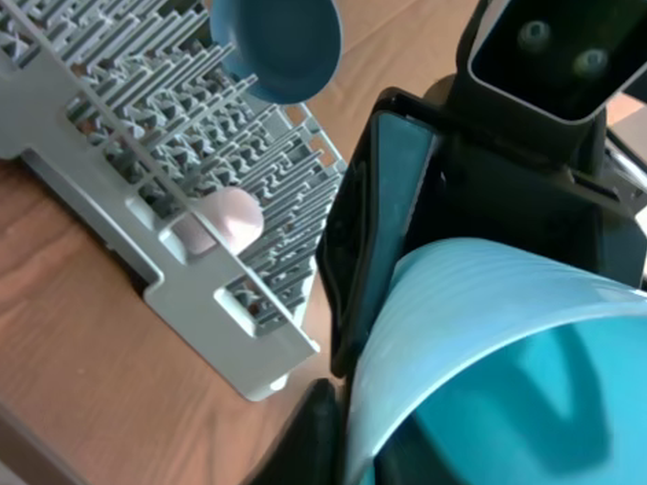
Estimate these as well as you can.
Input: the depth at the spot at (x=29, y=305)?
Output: 0.333 m
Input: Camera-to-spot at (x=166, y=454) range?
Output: 0.363 m
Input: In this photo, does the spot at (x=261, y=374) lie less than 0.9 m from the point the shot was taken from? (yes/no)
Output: yes
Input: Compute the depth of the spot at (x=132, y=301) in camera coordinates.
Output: 0.409 m
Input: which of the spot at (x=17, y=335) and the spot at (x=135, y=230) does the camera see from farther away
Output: the spot at (x=135, y=230)
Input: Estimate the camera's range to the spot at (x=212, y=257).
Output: 0.394 m
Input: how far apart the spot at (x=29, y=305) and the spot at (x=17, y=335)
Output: 0.025 m
